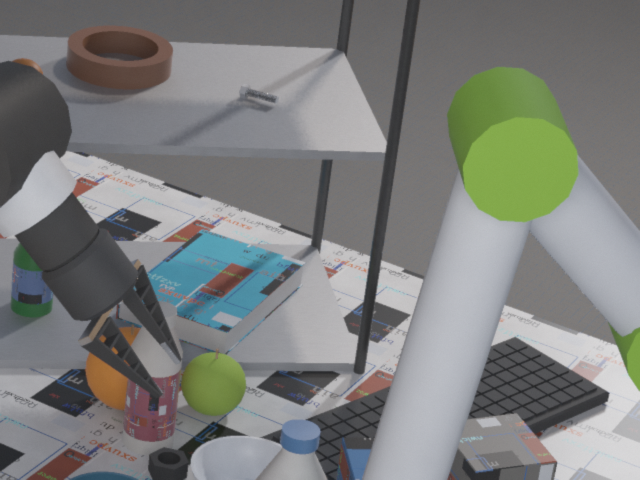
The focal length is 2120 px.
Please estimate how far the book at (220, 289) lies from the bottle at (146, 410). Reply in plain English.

My estimate is 0.27 meters.

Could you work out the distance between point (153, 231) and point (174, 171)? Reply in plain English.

Looks like 1.58 meters.

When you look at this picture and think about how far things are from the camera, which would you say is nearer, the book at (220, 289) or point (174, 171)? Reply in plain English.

It's the book at (220, 289).

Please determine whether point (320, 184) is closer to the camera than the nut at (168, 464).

no

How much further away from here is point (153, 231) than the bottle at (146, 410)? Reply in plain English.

Something like 0.42 meters.

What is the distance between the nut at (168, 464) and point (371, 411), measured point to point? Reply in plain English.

Roughly 0.22 meters in a straight line.

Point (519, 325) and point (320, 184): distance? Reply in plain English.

Around 0.26 meters, point to point.

